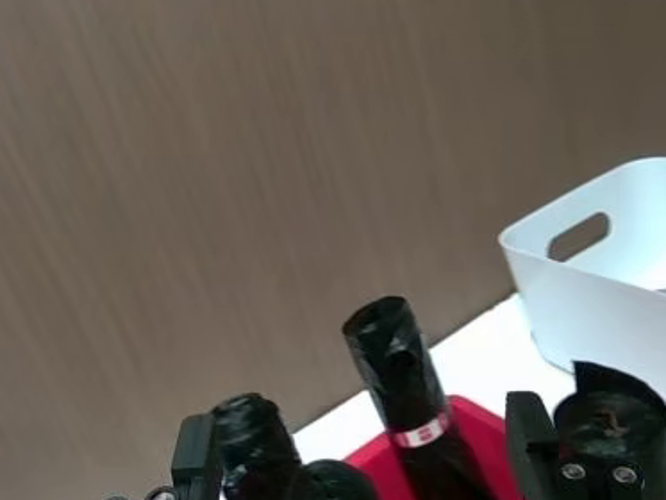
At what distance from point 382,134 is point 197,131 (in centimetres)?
16.7

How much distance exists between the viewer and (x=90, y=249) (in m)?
0.504

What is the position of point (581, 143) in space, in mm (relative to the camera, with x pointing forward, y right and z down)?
(728, 259, -111)

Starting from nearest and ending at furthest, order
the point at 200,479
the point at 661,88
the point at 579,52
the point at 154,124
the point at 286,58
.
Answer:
1. the point at 200,479
2. the point at 154,124
3. the point at 286,58
4. the point at 579,52
5. the point at 661,88

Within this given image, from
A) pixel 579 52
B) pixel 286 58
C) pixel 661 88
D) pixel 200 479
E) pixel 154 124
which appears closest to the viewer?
pixel 200 479

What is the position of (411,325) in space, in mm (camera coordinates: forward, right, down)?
(411, 45, 43)

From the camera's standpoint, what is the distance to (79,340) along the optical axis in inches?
20.18

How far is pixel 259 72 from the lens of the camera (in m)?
0.541

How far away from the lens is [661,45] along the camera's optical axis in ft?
2.494

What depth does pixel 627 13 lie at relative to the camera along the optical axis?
72.5cm

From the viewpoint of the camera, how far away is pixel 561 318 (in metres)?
0.544

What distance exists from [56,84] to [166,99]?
7.7cm

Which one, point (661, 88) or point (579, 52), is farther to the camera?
point (661, 88)

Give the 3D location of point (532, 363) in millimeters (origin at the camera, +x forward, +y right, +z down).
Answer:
(606, 170, 96)

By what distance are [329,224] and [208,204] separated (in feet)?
0.361

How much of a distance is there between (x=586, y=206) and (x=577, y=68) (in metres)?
0.171

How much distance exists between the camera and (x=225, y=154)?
0.541 meters

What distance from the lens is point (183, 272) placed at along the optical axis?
1.779 feet

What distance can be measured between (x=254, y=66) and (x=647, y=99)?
18.47 inches

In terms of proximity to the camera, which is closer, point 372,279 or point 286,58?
point 286,58

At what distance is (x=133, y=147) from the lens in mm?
505

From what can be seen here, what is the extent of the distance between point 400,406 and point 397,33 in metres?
0.332

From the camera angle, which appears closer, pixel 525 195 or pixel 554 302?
pixel 554 302
